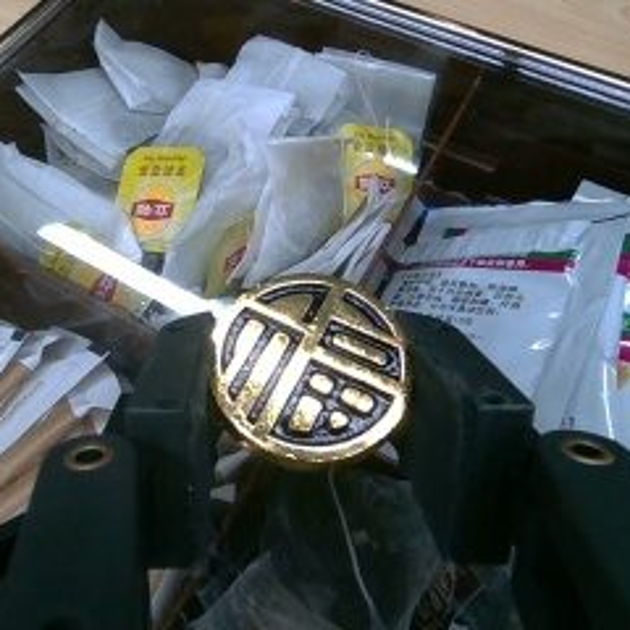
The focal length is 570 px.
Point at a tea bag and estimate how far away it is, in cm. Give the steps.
Location: (150, 74)
Endpoints: (97, 56), (180, 96)
Span in the image = √((180 - 97)² + (96 - 56)²) = 92 px
Real span ≈ 3.0 cm
Depth = focal length × real span / span in the image = 570 × 3.0 / 92 = 18.6 cm
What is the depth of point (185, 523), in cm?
7.3
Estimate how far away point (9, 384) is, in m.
0.15
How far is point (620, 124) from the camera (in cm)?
16.3
